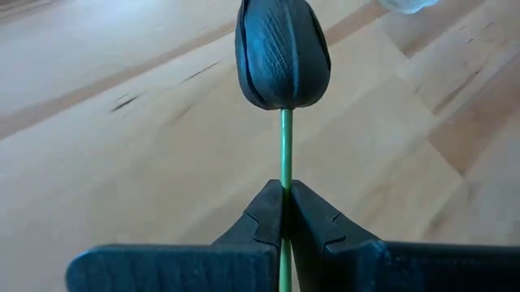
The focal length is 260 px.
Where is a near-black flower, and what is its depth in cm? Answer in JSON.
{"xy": [280, 45], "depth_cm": 8.1}
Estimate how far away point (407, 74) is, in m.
0.207
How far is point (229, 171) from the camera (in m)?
0.146
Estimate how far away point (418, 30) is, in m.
0.230
